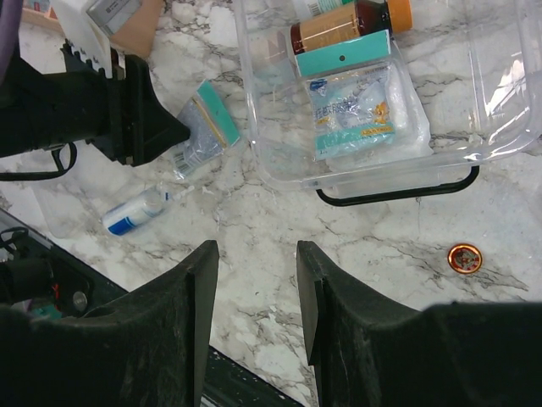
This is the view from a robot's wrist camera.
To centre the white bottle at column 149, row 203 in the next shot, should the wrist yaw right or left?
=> Left.
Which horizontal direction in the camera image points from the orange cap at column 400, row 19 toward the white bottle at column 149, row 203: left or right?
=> Left.
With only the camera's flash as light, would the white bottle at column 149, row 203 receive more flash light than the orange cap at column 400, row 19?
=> No.
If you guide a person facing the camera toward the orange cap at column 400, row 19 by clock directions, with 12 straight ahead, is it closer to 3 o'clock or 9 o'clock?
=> 9 o'clock.
